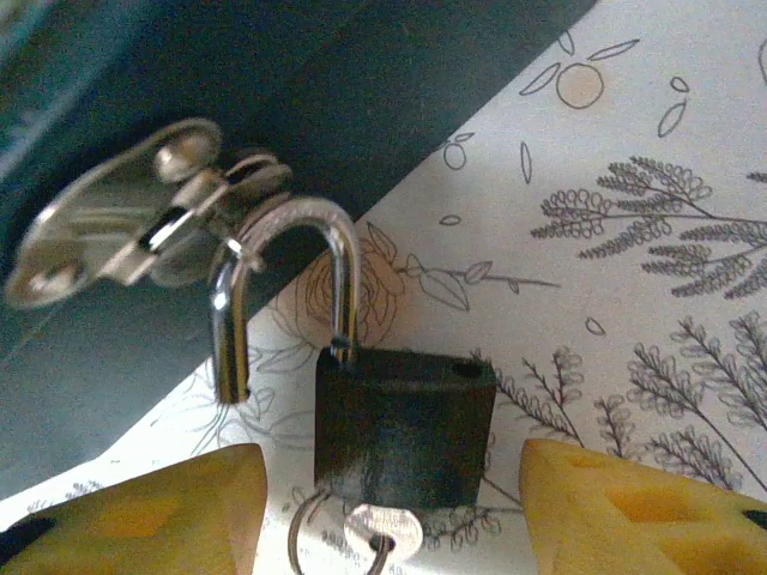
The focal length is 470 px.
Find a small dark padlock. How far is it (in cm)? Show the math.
Position in the image: (405, 424)
Edge pixels: (316, 419), (487, 441)
Apparent span = sqrt((487 - 316)**2 + (441 - 419)**2) = 172 px
Actual span ~ 3.3 cm
Depth = focal length * actual span / apparent span = 470 * 3.3 / 172 = 9.0 cm
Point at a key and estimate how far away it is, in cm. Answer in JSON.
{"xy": [381, 527], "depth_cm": 9.8}
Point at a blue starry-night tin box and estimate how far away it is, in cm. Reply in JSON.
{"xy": [300, 72], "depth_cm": 5.9}
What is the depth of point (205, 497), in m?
0.070
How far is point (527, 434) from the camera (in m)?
0.095
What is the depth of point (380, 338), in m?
0.101
